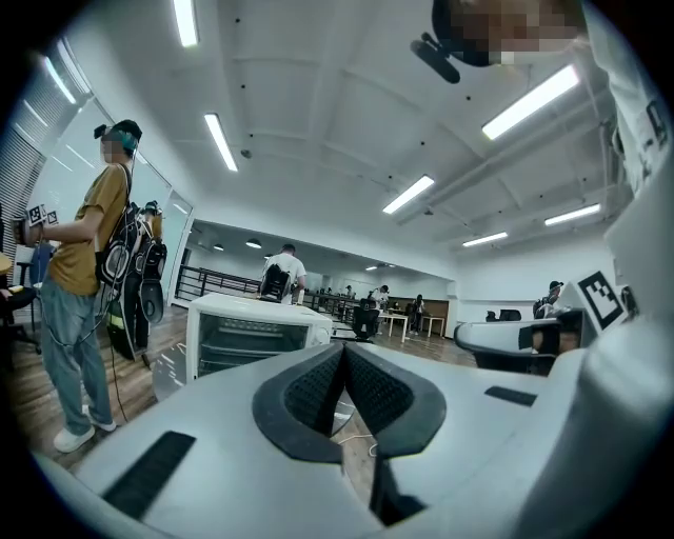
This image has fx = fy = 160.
how far between the oven at (246, 335) and the point at (209, 234) -> about 14 feet
Hey, which is nearer the camera, the oven at (246, 335) or the point at (415, 348)? -> the oven at (246, 335)
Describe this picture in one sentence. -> A fisheye view past a gripper's black jaws shows a large room with a wooden floor, a white toaster oven, and several people, some wearing backpacks, under bright ceiling lights.
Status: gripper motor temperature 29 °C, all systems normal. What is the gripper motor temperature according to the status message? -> 29 °C
How far from the camera would you say the point at (377, 153) is? -> about 9 feet
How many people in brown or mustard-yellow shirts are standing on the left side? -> One person.
How far does the point at (209, 234) lie from the point of view of this shot? -> about 11 feet
